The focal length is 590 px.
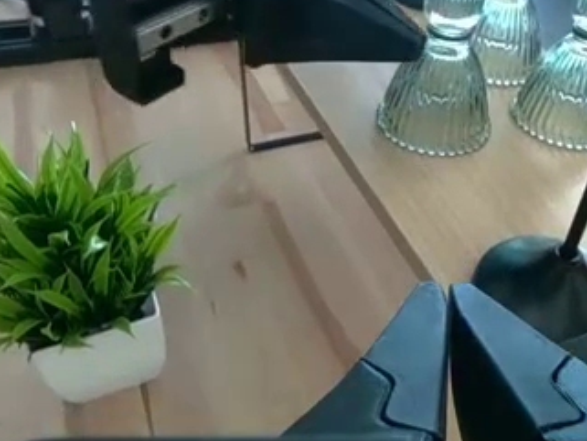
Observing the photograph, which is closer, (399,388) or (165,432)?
(399,388)

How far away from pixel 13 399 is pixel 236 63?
17.28 inches

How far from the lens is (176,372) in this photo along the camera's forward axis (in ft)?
1.302

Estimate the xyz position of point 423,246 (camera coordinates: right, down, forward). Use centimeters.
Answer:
(6.1, 1.2, 27.2)

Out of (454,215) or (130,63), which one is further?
(454,215)

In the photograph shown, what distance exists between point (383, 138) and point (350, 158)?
0.028m

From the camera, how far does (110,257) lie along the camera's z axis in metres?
0.317

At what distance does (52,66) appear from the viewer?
68.9 centimetres

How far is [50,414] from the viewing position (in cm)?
37.8

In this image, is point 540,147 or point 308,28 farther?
point 540,147

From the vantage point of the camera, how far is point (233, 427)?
1.203ft

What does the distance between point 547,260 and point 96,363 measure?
0.822 ft

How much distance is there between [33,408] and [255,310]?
14.3cm

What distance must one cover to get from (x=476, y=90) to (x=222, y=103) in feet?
1.165

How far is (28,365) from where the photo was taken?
15.96 inches

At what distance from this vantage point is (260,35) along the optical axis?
0.271 meters

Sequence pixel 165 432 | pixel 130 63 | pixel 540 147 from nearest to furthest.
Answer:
1. pixel 130 63
2. pixel 540 147
3. pixel 165 432

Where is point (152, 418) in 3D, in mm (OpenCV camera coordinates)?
(-81, 117, 374)

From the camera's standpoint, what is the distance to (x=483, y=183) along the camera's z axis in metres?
0.305

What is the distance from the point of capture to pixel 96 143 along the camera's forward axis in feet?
1.912

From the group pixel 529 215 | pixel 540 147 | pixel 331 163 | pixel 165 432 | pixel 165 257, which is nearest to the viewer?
pixel 529 215

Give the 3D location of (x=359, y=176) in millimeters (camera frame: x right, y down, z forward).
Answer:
(36, -23, 315)

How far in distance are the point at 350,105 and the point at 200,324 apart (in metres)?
0.182
